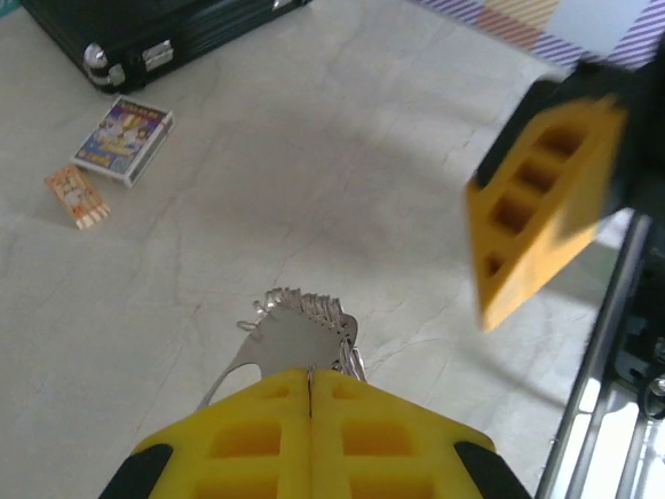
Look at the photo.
Moving sideways, through which edge could the small printed card at (70, 187) leave the frame only after the longer trip: right or left?

right

Looking at a transparency of this image from the side where it reads correctly, is the small printed card at (70, 187) to the right or left?

left

